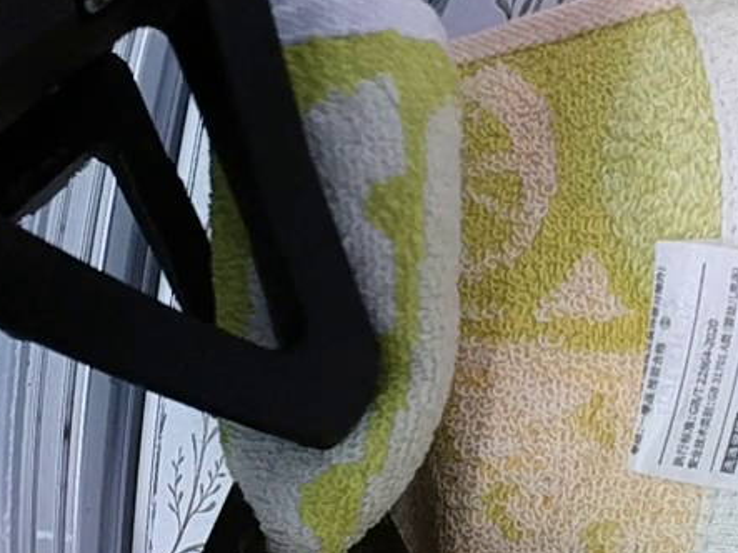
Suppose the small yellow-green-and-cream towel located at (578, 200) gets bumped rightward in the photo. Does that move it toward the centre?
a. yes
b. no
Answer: b
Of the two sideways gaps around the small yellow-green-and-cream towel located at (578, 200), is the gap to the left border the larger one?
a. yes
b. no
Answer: a
